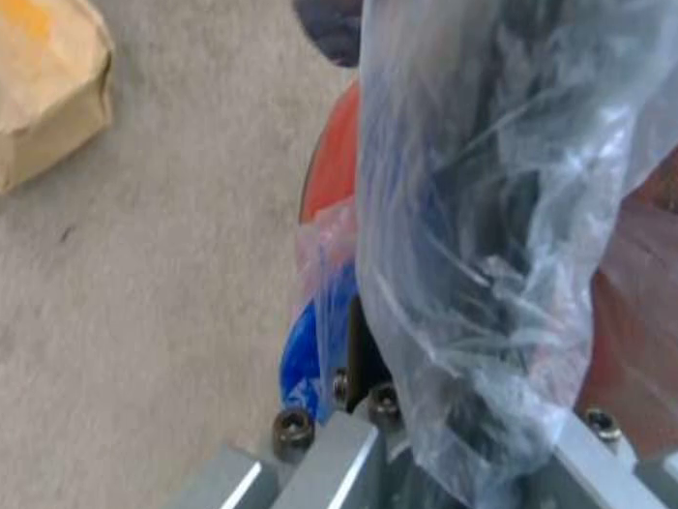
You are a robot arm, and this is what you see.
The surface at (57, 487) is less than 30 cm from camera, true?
no
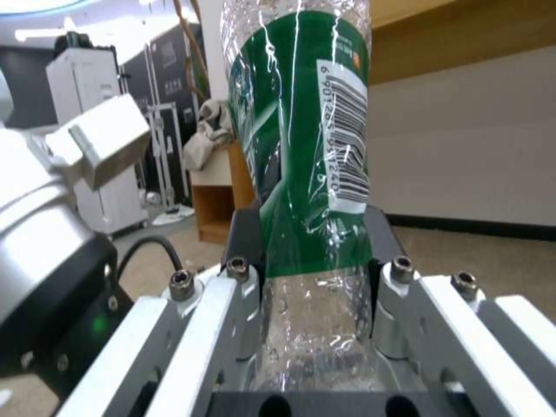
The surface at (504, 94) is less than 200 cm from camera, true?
yes
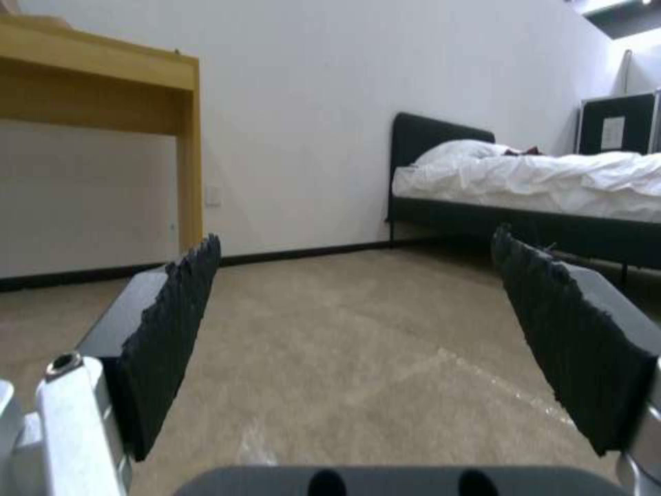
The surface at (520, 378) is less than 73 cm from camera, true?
no
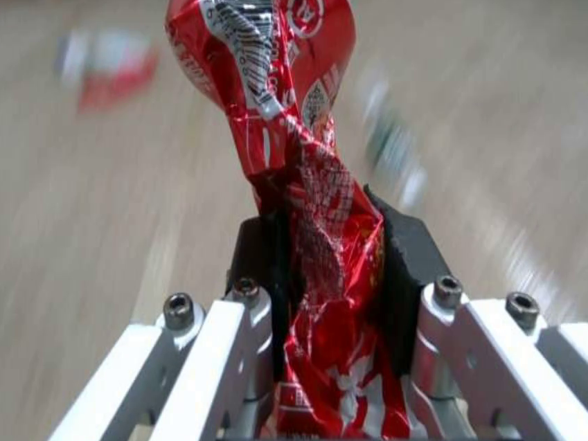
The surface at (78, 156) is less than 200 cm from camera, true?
yes
